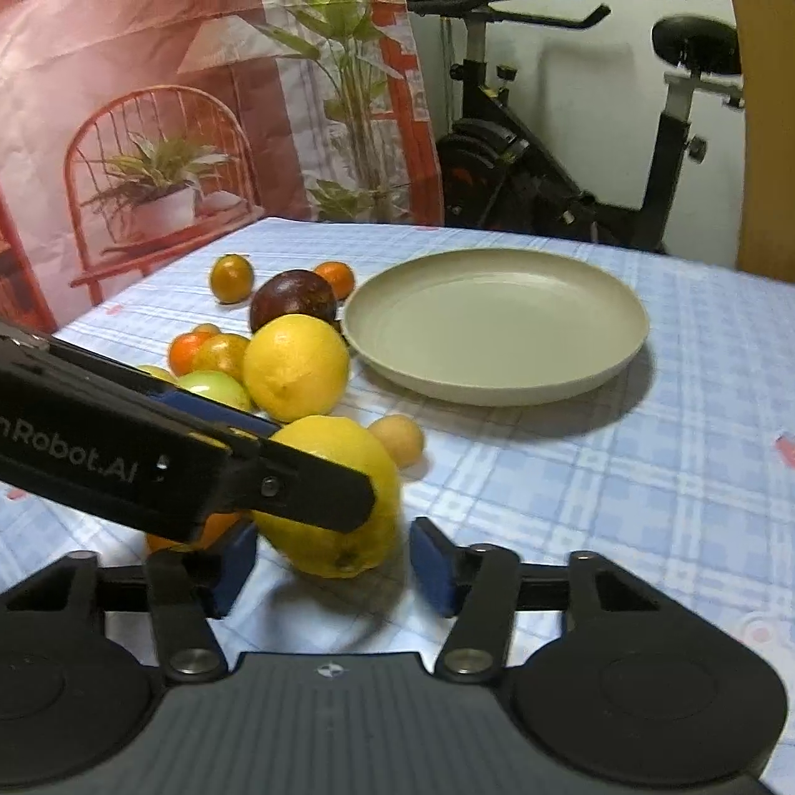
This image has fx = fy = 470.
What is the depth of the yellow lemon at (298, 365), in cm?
23.7
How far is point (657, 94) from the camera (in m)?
0.723
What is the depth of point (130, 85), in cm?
70.2
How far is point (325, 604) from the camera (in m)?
0.163
